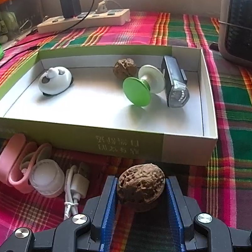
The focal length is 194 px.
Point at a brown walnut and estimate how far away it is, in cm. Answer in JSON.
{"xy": [141, 187], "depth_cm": 10.5}
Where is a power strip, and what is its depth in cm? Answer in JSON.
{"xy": [84, 18], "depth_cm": 39.5}
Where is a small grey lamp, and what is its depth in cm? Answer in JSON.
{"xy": [174, 81], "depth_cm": 18.2}
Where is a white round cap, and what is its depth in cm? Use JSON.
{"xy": [46, 177], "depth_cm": 13.2}
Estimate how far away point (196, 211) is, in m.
0.085
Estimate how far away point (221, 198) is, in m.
0.132
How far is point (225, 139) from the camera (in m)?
0.168
